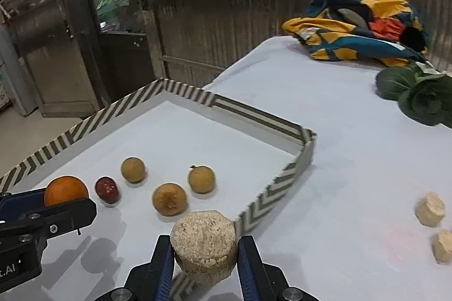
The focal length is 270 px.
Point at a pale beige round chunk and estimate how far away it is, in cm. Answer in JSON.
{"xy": [204, 239], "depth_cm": 11.3}
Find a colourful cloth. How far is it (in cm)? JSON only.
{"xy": [358, 20], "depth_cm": 43.2}
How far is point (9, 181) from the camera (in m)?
0.246
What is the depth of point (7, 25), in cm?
152.3
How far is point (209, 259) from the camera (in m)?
0.107
